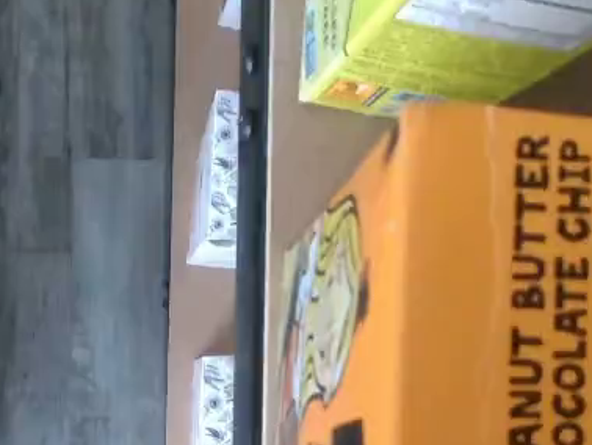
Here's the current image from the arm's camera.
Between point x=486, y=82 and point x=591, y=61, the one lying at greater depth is point x=591, y=61.
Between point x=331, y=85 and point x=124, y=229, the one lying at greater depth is point x=124, y=229.
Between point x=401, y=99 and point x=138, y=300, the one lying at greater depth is point x=138, y=300.
